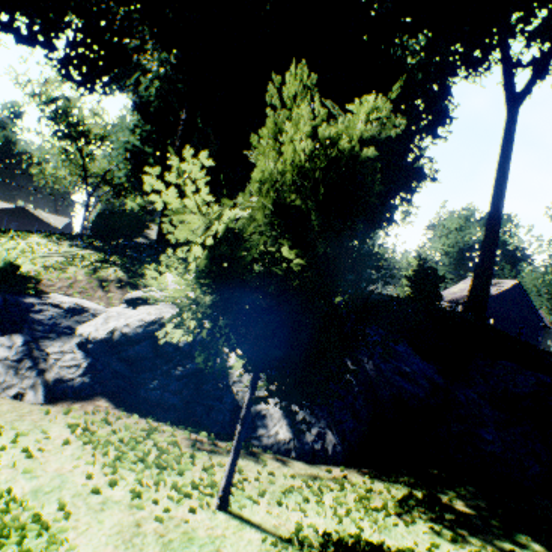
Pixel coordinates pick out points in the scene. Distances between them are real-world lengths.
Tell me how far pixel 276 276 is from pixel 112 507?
299 centimetres

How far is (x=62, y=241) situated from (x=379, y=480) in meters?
11.1

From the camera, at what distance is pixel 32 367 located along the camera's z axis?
8.15 metres

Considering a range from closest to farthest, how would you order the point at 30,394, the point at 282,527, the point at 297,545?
the point at 297,545 < the point at 282,527 < the point at 30,394

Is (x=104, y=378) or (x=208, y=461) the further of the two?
(x=104, y=378)

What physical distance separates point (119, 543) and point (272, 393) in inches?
77.1

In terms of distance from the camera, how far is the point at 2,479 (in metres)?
5.30

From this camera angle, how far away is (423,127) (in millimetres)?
36078

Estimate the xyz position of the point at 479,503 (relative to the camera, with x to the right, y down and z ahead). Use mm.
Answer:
(3349, 3732, 7539)

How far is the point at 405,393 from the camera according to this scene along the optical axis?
9.30 m

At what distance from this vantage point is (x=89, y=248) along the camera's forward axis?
44.1ft

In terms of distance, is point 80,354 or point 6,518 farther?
point 80,354

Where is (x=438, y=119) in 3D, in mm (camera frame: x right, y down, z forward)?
(9795, -9319, 28332)

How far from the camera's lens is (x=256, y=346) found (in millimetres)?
5204

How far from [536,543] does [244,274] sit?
5.69 m

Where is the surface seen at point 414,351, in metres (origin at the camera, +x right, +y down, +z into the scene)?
(3.33, 1.80, 11.19)

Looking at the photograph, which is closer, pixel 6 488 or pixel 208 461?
pixel 6 488

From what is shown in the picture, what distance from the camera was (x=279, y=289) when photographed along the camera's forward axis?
5.45 m

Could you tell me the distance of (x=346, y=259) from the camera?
17.9 ft

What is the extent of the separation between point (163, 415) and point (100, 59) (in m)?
23.6

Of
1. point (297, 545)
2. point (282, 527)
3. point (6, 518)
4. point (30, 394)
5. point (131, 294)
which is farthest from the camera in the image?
point (131, 294)

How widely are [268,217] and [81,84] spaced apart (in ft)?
78.7

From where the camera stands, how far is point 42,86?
5402cm
